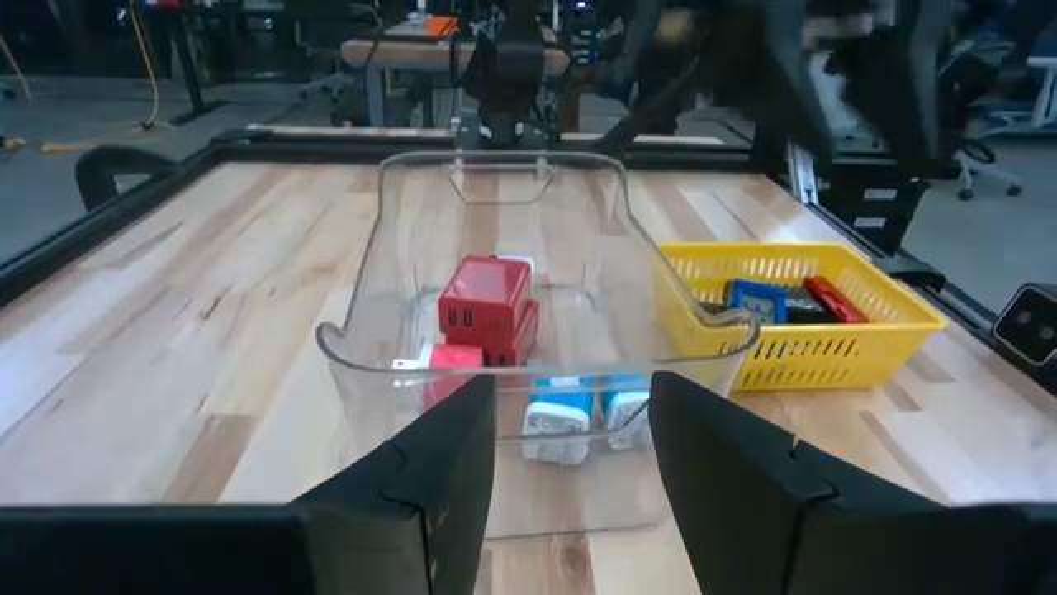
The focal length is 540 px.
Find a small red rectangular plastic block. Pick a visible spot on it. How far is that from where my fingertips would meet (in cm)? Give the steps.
Where the fingertips would meet: at (581, 396), depth ≈ 11.0 cm
Small red rectangular plastic block: at (489, 286), depth ≈ 33.7 cm
Ahead = object depth - fingertip depth = 33.7 - 11.0 = 22.7 cm
Right of the fingertips ≈ -3.7 cm
Down from the fingertips ≈ -2.9 cm
Distance = √(ahead² + right² + down²) = √(22.7² + (-3.7)² + (-2.9)²) = 23.2 cm
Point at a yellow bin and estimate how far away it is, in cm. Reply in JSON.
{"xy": [810, 356], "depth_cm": 32.3}
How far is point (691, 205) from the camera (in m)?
0.640
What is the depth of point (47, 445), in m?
0.290
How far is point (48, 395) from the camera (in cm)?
32.1
